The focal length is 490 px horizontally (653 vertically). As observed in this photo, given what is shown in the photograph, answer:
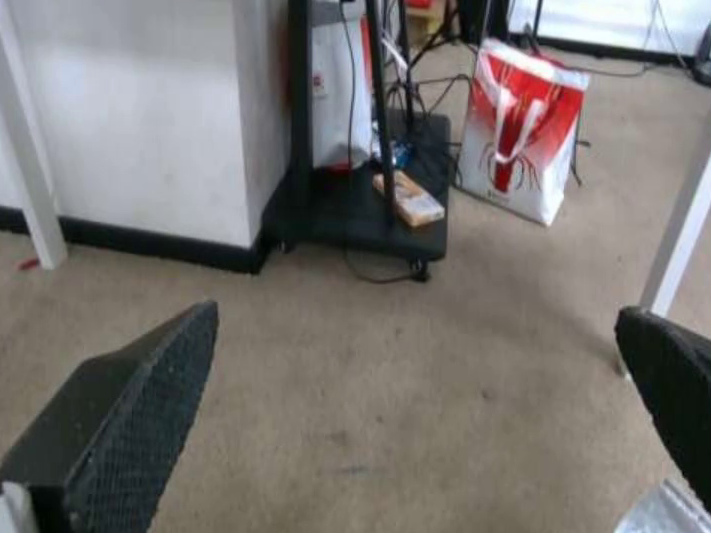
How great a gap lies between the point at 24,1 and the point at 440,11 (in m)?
1.93

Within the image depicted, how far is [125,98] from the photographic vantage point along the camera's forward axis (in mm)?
965

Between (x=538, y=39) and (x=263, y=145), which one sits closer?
(x=263, y=145)

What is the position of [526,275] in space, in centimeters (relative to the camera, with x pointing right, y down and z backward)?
(40.8, 1.8, -114.2)

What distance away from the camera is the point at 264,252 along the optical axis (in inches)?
43.85

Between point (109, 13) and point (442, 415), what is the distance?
0.80 meters

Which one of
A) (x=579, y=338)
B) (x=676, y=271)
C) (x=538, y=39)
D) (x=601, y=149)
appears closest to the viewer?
(x=676, y=271)

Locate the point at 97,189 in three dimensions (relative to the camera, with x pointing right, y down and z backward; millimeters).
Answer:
(-548, -121, -1062)

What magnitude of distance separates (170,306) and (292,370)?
0.28 m

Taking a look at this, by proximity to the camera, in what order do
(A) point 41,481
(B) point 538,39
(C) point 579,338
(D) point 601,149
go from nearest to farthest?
(A) point 41,481
(C) point 579,338
(D) point 601,149
(B) point 538,39

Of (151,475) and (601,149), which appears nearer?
(151,475)

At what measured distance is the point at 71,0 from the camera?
0.90 metres

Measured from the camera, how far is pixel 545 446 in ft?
2.58

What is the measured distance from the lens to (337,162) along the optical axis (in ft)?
3.96

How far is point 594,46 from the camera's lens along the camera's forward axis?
8.898ft

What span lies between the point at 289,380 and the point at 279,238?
32.1 cm

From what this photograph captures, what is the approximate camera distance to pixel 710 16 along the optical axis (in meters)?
2.54

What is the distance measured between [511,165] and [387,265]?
421 millimetres

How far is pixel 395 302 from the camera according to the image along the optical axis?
1.04 m

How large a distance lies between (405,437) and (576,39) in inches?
99.80

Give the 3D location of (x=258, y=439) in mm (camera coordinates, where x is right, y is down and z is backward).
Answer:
(-153, 208, -774)

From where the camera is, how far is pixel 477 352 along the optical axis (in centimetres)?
94.6

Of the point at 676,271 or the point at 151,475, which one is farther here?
the point at 676,271
